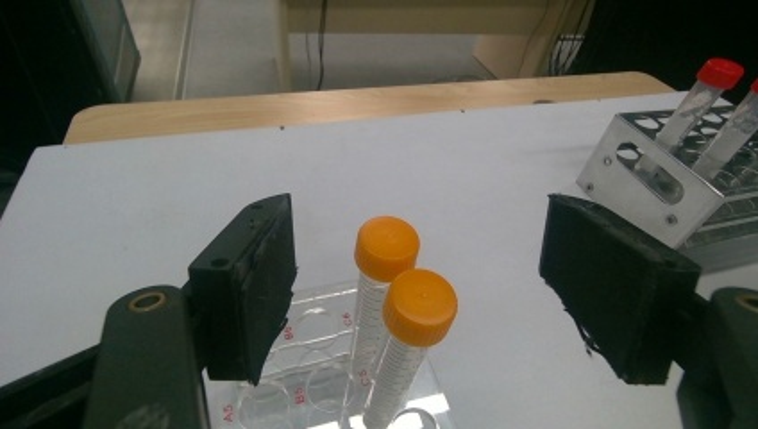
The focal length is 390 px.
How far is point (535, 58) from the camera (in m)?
1.71
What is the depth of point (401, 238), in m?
0.13
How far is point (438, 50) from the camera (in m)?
2.30
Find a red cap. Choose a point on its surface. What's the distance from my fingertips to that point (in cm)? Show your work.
Where the fingertips would meet: pixel (413, 221), depth ≈ 11.2 cm
Red cap: pixel (719, 74), depth ≈ 24.5 cm
Ahead = object depth - fingertip depth = 24.5 - 11.2 = 13.3 cm
Right of the fingertips ≈ 20.7 cm
Down from the fingertips ≈ -9.1 cm
Straight-line distance = √(ahead² + right² + down²) = √(13.3² + 20.7² + (-9.1)²) = 26.2 cm
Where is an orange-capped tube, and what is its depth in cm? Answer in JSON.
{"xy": [419, 311], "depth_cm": 10.9}
